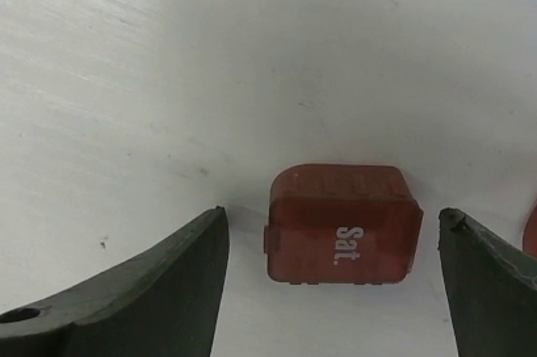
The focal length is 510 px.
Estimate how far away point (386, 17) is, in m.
0.128
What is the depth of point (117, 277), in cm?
9.3
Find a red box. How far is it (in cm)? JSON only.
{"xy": [344, 225], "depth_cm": 12.8}
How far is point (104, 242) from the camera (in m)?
0.152
